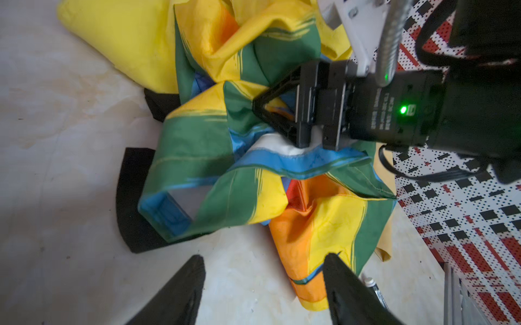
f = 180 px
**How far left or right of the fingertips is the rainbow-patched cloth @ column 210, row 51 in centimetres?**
4.0 cm left

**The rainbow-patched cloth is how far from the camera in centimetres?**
14.6 cm

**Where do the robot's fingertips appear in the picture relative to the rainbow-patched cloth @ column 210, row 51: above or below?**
below

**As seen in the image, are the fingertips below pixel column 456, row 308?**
no

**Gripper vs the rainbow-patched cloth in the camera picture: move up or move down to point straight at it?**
up

